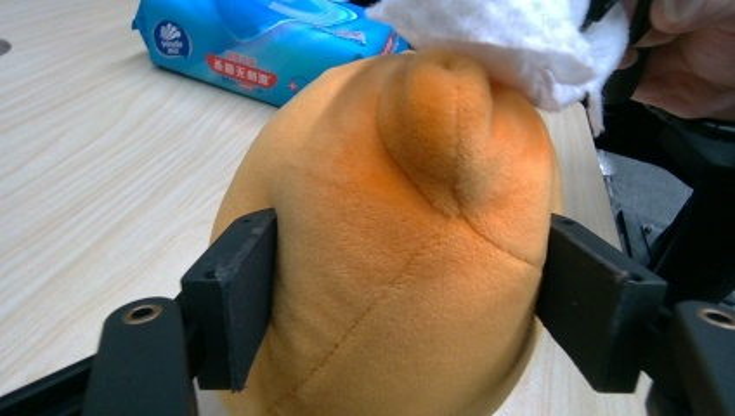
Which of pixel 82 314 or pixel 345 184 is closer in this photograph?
pixel 345 184

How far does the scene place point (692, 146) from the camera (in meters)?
0.29

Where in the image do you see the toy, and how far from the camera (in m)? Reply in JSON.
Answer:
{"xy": [390, 252], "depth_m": 0.070}

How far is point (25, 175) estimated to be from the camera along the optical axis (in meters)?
0.21

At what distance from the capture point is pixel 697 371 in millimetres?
50

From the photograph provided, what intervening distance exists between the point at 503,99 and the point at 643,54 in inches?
5.87

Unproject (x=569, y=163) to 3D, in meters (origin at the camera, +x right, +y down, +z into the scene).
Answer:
(0.169, -0.037, 0.315)

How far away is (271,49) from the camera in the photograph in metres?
0.27

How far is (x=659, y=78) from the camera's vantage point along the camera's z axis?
0.19 meters

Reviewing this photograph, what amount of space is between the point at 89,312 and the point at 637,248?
1440 mm

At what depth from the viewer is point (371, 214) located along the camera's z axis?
71 mm

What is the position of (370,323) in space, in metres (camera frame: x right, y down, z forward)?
(0.000, 0.021, 0.070)

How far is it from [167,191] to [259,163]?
159 mm

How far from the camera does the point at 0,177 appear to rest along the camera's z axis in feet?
0.69

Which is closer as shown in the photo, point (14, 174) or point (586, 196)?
point (14, 174)

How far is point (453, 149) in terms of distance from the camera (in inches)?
2.60

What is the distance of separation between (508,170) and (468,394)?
45mm
